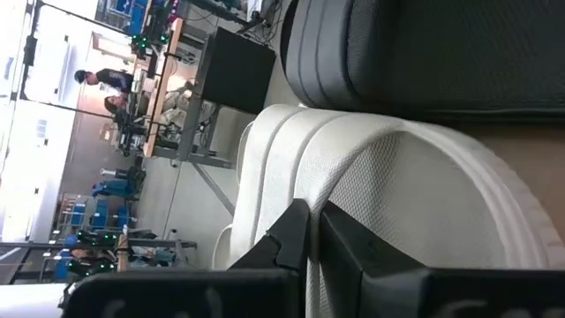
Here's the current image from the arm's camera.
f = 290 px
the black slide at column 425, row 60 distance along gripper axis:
0.025 metres.
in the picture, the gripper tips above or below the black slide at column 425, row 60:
Below.
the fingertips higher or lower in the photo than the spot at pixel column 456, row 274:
Higher.
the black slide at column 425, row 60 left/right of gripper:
Right.
